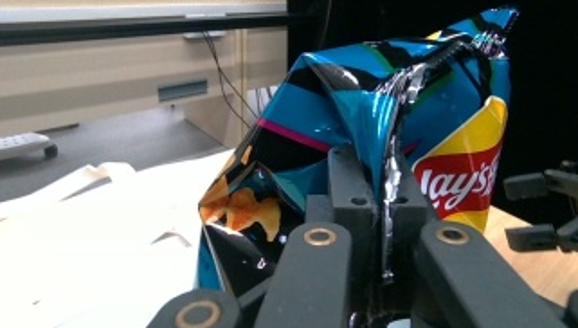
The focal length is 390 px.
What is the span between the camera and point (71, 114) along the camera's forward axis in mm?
1442

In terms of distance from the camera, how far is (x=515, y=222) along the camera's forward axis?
0.527 m

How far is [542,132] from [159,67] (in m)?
1.351

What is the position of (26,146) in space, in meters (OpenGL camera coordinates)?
(-1.090, 0.073, -1.712)

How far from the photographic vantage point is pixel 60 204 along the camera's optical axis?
1.348 feet

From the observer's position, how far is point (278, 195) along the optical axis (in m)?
0.148

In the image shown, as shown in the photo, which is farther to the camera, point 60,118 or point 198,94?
point 198,94

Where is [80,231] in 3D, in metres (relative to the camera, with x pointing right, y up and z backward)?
(-0.211, -0.068, -0.417)

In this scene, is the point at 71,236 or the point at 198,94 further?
the point at 198,94

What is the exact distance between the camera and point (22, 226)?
0.388 m

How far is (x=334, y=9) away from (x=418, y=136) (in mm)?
1496

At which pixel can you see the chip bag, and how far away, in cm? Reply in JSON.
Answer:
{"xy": [371, 139], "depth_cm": 9.5}

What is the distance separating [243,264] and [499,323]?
10.7cm

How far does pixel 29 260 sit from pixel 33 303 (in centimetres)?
4.1

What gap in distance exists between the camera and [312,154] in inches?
5.33

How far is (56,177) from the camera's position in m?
1.690

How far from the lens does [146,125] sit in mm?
2174
